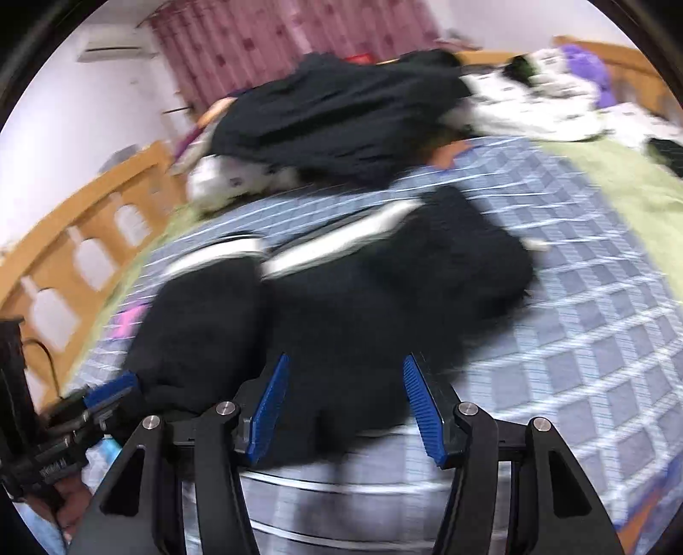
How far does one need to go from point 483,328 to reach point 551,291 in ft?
0.249

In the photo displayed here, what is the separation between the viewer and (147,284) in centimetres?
52.4

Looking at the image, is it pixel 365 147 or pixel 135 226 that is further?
pixel 135 226

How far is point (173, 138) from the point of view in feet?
5.316

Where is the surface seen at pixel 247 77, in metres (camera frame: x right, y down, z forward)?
(-0.858, -1.851, 1.613)

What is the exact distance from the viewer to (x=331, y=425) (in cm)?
15.4

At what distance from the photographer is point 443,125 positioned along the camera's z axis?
513 millimetres

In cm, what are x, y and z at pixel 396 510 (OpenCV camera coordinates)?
(2.8, 12.5, 10.9)

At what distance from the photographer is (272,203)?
523 millimetres

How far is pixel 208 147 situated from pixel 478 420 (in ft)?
2.227

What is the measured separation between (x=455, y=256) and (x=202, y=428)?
0.171m

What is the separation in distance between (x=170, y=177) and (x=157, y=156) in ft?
0.449

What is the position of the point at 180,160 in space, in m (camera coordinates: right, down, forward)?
(-0.489, -0.385, 0.595)

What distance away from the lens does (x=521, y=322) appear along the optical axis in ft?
0.555

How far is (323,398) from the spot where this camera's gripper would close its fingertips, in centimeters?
5.5

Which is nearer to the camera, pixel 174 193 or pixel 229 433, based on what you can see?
pixel 229 433

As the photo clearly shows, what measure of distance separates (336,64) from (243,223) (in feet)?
1.287

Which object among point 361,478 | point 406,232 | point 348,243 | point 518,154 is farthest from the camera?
point 518,154

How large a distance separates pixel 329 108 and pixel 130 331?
572mm

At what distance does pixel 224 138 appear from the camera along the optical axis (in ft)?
1.554

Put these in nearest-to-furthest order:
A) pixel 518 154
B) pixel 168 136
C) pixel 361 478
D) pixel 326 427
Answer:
pixel 361 478 → pixel 326 427 → pixel 518 154 → pixel 168 136

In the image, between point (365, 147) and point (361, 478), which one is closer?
point (361, 478)

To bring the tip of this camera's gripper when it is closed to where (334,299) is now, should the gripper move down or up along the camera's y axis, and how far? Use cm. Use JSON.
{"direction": "up", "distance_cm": 3.0}

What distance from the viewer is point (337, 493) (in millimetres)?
127

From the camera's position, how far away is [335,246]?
27.0 centimetres

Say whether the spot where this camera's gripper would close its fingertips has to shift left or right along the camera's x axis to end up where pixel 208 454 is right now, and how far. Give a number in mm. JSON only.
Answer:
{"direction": "left", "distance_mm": 38}

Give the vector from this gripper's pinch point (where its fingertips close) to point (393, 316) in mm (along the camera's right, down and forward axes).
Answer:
(32, -18, 56)
